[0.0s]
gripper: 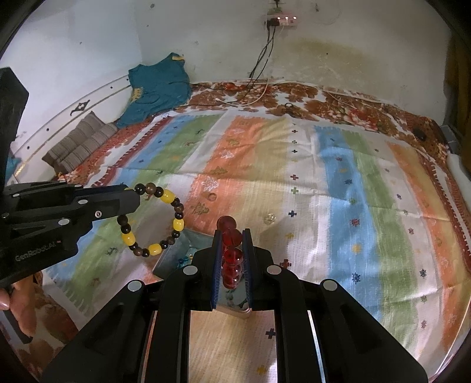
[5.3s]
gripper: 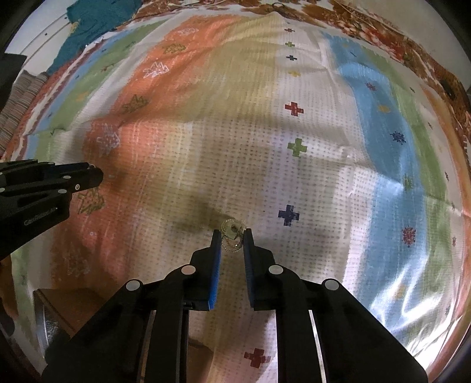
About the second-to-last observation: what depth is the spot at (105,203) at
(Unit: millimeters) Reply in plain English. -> The spot at (105,203) lies at roughly 97 mm from the camera.
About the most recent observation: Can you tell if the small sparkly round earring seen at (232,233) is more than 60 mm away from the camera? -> Yes
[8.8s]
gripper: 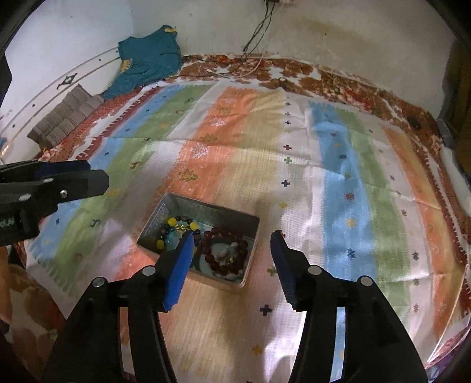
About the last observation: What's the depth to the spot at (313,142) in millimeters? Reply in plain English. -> As far as I can tell, the spot at (313,142) is 419 mm from the camera.
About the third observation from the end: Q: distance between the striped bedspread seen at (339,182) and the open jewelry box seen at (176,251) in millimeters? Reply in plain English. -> distance from the striped bedspread seen at (339,182) to the open jewelry box seen at (176,251) is roughly 390 mm
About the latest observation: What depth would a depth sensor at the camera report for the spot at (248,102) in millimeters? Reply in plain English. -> Seen from the camera, the spot at (248,102) lies at a depth of 536 mm.
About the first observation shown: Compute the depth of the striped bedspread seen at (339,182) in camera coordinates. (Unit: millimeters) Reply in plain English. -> The striped bedspread seen at (339,182) sits 395 mm from the camera.
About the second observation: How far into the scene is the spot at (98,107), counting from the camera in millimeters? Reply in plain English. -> In camera coordinates, the spot at (98,107) has a depth of 182 mm.
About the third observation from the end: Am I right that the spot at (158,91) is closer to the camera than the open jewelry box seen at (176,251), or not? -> No
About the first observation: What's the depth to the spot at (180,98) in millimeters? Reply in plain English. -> Looking through the camera, the spot at (180,98) is about 855 mm away.
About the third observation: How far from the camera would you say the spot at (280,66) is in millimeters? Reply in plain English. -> The camera's distance to the spot at (280,66) comes out to 738 mm.
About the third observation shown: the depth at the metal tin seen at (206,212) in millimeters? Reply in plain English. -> As far as I can tell, the metal tin seen at (206,212) is 254 mm from the camera.
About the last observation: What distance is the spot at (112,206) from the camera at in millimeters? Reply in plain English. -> Measured from the camera, the spot at (112,206) is 291 mm away.
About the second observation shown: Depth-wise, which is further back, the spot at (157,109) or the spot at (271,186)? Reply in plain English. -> As for the spot at (157,109) and the spot at (271,186), the farther away is the spot at (157,109).
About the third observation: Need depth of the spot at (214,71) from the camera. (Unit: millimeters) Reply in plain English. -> The spot at (214,71) sits 728 mm from the camera.
